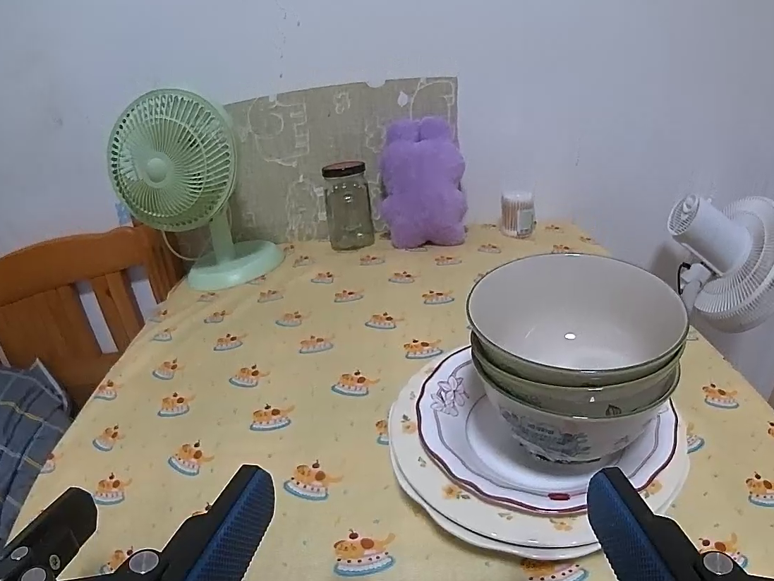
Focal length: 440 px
The real-world width of the purple plush toy at <422, 164> is close to 125 millimetres.
